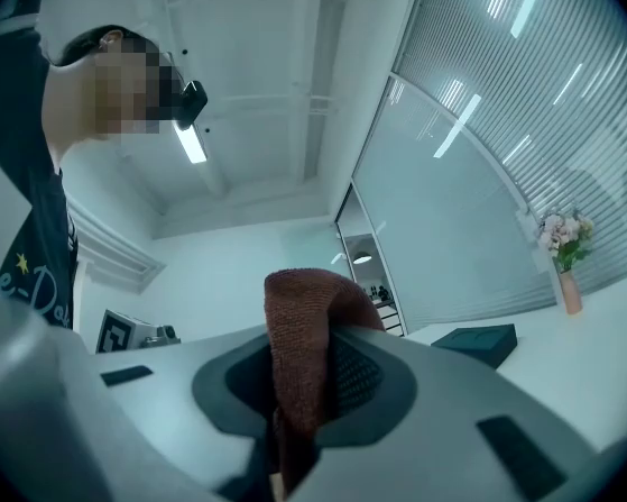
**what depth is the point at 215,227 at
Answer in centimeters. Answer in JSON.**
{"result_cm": 239}

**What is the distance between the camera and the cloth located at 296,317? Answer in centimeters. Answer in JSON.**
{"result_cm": 8}

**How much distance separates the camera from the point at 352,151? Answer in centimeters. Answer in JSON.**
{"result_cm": 152}

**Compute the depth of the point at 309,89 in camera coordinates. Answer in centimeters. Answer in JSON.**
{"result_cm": 147}

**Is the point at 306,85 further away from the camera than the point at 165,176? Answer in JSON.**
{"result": false}

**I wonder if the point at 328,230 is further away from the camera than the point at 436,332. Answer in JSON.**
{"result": true}

